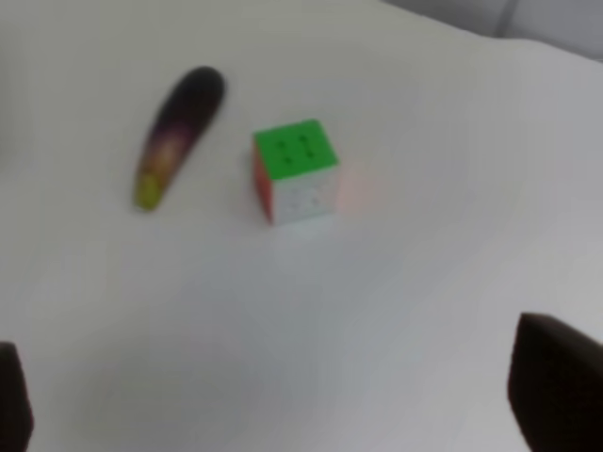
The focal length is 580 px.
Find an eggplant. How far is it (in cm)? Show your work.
Pixel: (177, 132)
Opposite edges: (154, 122), (192, 147)
Size in the image = √((192 - 154)² + (147 - 122)²) = 45 px
Physical size ≈ 3.6 cm
Distance = focal length × physical size / size in the image = 580 × 3.6 / 45 = 46.4 cm
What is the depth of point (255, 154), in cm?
43.1
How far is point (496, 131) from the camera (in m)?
0.51
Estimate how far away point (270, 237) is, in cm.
44.7
